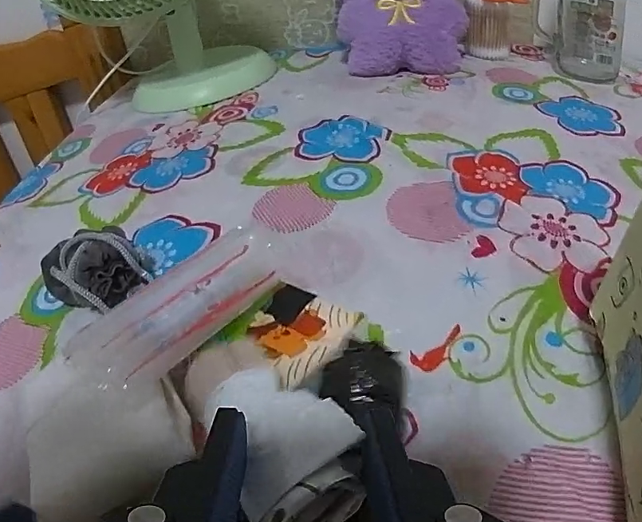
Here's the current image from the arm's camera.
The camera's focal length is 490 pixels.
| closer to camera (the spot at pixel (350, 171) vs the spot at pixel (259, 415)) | the spot at pixel (259, 415) |
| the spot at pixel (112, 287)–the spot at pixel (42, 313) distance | 0.07 m |
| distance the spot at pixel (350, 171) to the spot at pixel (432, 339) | 0.16 m |
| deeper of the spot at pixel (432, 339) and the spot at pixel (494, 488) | the spot at pixel (432, 339) |
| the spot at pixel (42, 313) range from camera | 0.26 m |
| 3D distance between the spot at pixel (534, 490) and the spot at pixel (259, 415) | 0.11 m |
